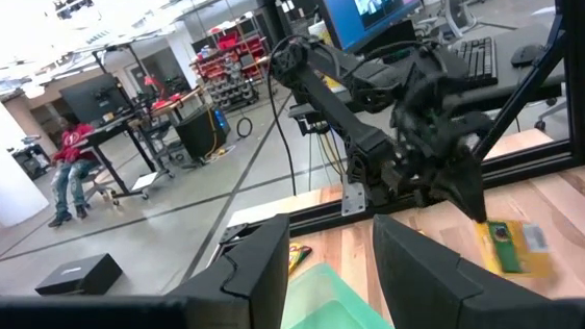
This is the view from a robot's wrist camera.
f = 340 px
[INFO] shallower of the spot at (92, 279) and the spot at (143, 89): The spot at (92, 279)
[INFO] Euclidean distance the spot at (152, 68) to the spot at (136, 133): 1.22 m
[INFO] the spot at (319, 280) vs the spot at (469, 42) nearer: The spot at (319, 280)
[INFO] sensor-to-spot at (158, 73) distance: 5.39 m
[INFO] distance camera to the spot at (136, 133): 4.78 m
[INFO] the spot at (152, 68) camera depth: 5.34 m
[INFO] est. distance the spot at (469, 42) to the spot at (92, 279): 2.65 m
